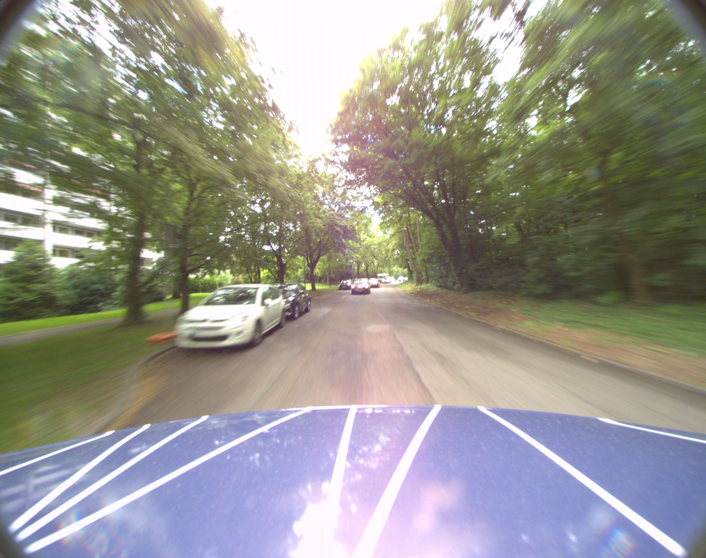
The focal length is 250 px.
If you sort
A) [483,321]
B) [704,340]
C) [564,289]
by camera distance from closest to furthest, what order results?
[704,340] < [483,321] < [564,289]

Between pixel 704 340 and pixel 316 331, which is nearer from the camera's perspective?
pixel 704 340

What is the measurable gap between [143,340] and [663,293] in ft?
45.3

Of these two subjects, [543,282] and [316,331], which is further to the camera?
[543,282]

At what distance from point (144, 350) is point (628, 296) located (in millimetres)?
13318

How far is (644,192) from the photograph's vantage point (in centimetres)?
545

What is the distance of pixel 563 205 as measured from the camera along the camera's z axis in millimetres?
13323

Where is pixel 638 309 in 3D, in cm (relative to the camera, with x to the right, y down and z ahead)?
(704, 69, 614)

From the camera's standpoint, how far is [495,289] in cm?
1261

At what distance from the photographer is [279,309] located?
8.08 metres

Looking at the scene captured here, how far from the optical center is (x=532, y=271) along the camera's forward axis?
36.9 ft

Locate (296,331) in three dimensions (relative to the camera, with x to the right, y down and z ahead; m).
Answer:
(-1.95, 1.68, 8.38)

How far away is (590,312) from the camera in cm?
710

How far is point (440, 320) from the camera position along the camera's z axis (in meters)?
9.81

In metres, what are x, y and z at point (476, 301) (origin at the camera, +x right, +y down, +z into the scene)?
(6.29, 1.01, 12.72)

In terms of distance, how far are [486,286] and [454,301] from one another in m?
1.90

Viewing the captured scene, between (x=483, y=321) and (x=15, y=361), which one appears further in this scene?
(x=483, y=321)

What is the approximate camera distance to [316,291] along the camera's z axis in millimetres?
31473

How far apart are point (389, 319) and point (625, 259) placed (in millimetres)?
7234

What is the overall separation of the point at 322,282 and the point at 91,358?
65871 millimetres

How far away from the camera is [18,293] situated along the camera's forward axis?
15.7 meters

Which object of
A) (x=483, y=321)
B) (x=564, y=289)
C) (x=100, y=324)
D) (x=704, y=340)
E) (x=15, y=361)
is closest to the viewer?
(x=704, y=340)

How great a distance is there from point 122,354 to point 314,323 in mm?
5640
